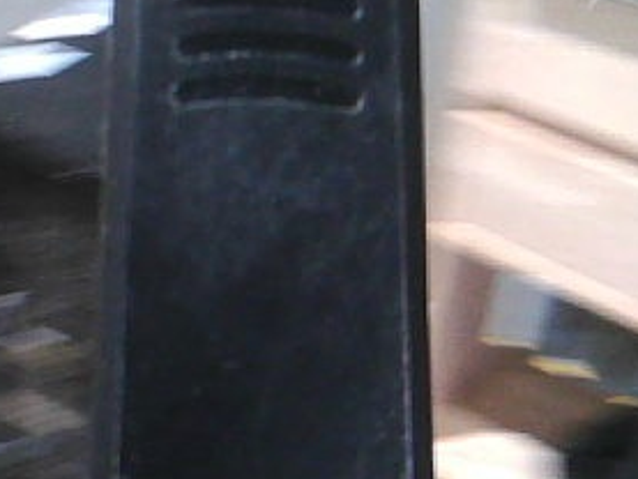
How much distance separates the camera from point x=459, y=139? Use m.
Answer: 1.209 m
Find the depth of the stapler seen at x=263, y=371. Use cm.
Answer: 10.7 cm
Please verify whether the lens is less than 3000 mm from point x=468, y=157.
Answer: Yes
